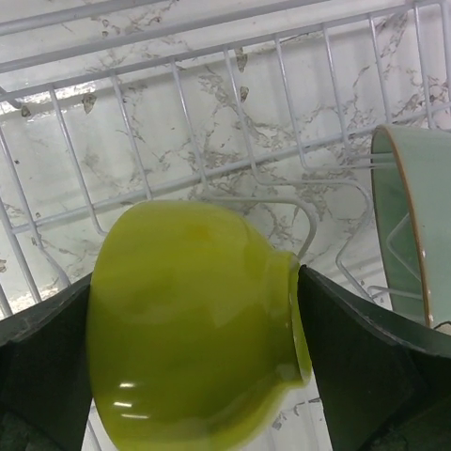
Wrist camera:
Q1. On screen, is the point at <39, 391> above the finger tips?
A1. no

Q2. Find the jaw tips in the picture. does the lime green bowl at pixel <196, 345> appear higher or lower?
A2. lower

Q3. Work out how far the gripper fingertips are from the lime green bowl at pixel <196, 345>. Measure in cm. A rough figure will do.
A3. 4

